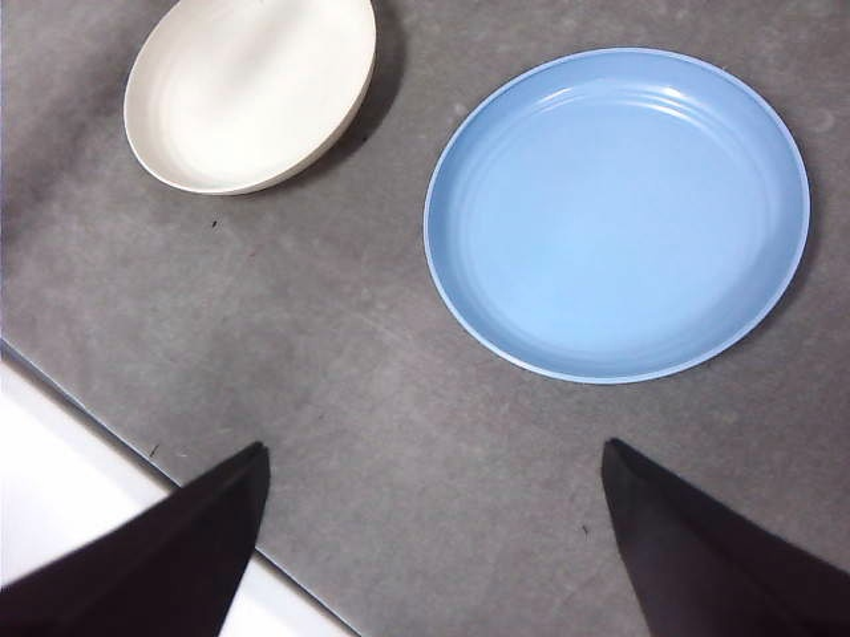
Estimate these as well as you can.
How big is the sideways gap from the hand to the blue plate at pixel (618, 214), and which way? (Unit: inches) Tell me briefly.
Maybe 4.1 inches right.

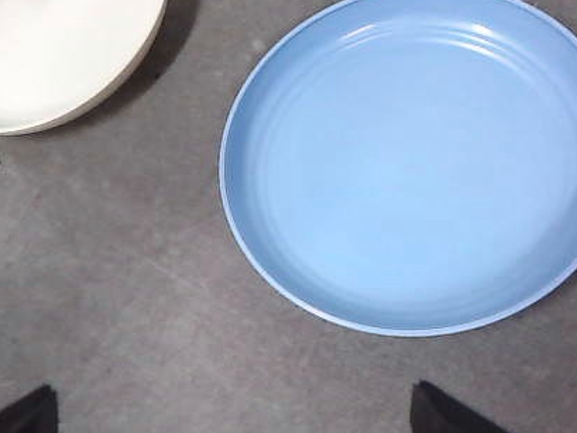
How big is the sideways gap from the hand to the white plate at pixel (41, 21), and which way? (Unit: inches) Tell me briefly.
Maybe 5.3 inches left.

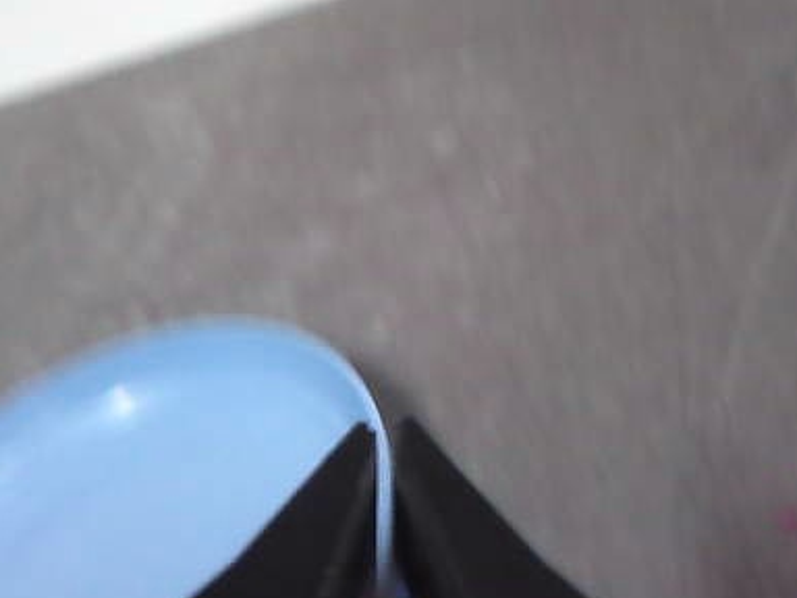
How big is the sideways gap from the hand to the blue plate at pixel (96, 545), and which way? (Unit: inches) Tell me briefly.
Maybe 3.7 inches left.

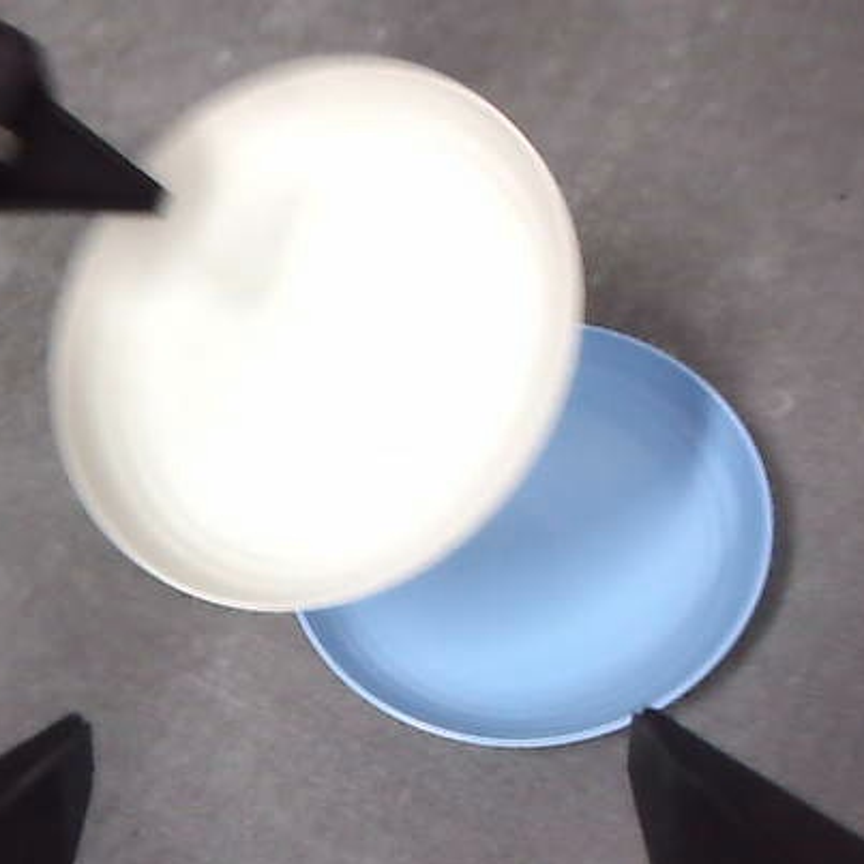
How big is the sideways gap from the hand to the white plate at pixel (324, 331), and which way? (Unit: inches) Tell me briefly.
Maybe 0.5 inches left.

